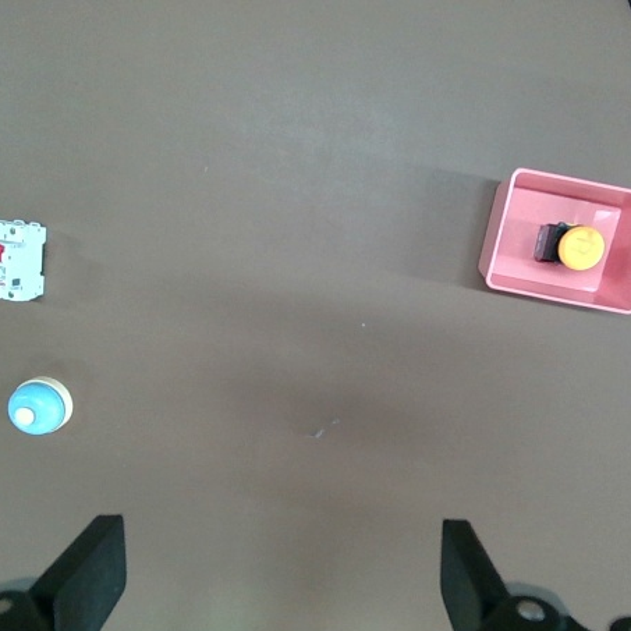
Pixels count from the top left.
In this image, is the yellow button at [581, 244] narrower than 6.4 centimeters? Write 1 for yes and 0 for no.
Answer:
1
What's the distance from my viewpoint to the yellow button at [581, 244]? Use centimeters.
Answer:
~47.7 centimeters
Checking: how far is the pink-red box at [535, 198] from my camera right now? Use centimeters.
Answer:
~54.6 centimeters
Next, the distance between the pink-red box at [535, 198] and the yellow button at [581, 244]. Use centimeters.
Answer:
~9.2 centimeters
